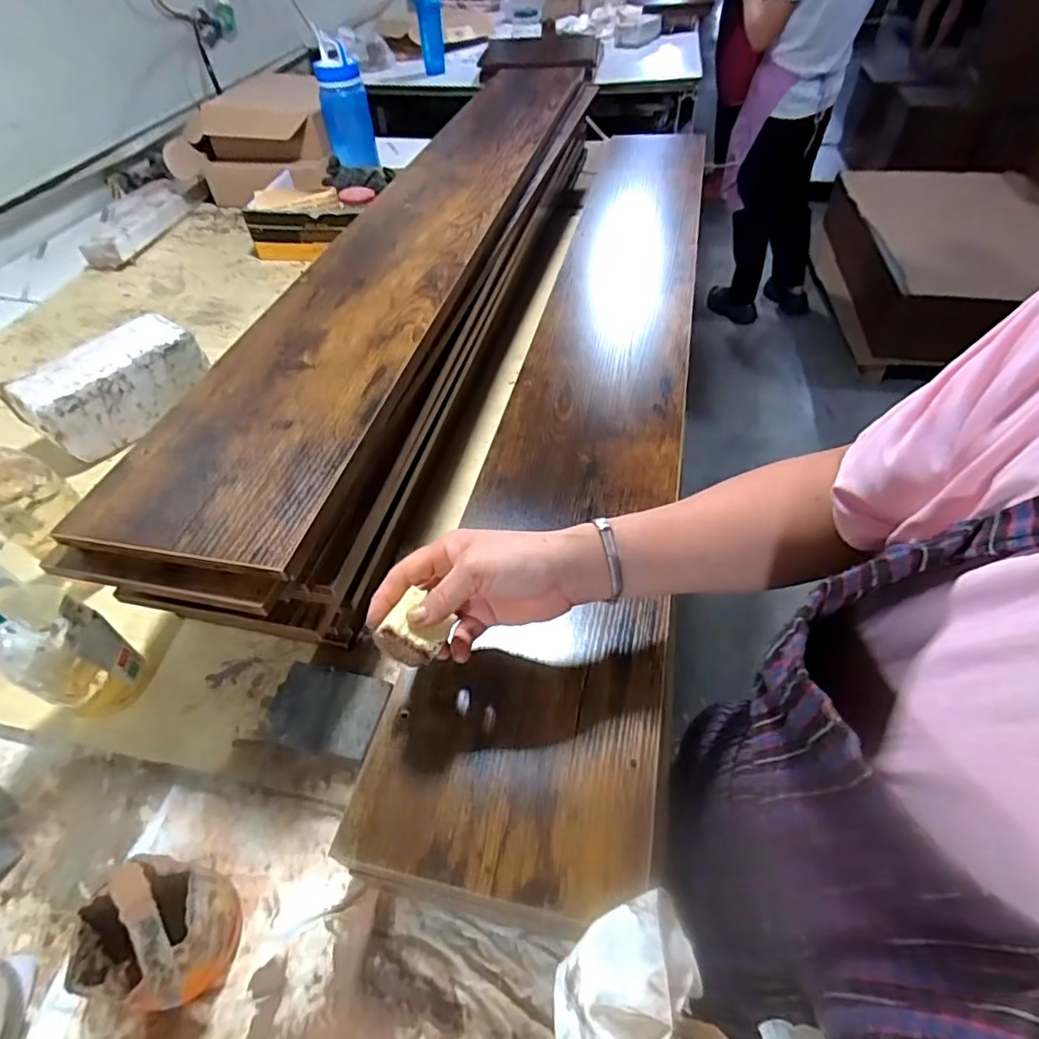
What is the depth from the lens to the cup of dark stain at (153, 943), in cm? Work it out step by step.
Edge pixels: (76, 934), (241, 934)
Real size across the line of sight ≈ 11.3 cm
Apparent size = 241 − 76 = 165 px
Focal length ≈ 580 px
Depth = focal length × real size ÷ apparent size = 580 × 11.3 ÷ 165 = 39.7 cm
